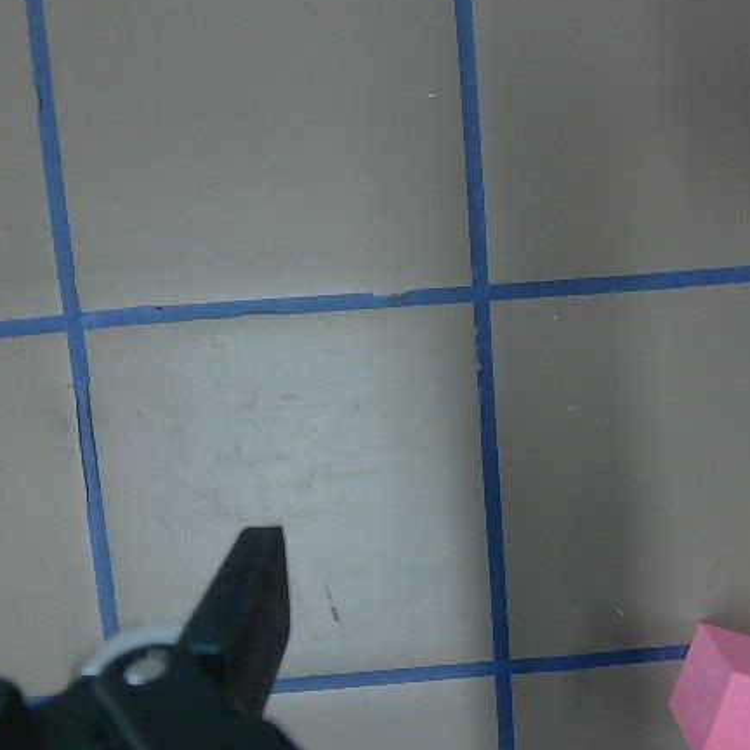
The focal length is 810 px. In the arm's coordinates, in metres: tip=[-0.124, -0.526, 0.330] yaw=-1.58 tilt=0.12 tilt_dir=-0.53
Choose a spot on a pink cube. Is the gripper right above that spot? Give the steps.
Pink cube: at (745, 705)
Spot straight below the gripper: (469, 356)
Gap right in the image ≈ 0.150 m
Gap up in the image ≈ -0.194 m
Image right, in the arm's axes = (cos(yaw), sin(yaw)) = (cos(-1.58), sin(-1.58)) = (-0.009, -1.000)
Image up, in the arm's axes = (-sin(yaw), cos(yaw)) = (1.000, -0.009)
Move = gap right · image right + gap up · image up = 0.150 · (-0.009, -1.000) + (-0.194) · (1.000, -0.009) = (-0.195, -0.148) m
New position = tip + move = (-0.124, -0.526) + (-0.195, -0.148) = (-0.319, -0.674) m
Distance to move = √((-0.195)² + (-0.148)²) = 0.245 m
Lined up (within 0.02 m)? 0.245 ≥ 0.02, so no
